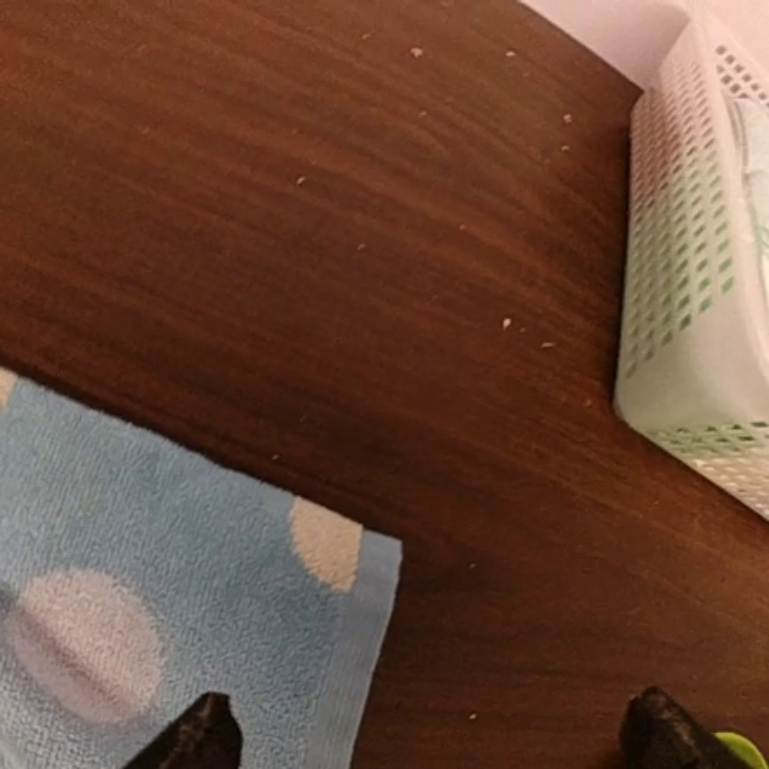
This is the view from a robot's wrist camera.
What move do the gripper fingers need, in their own frame, to reach the white slatted plastic basket at (705,388)?
Answer: right 0.106m / up 0.012m / forward 0.132m
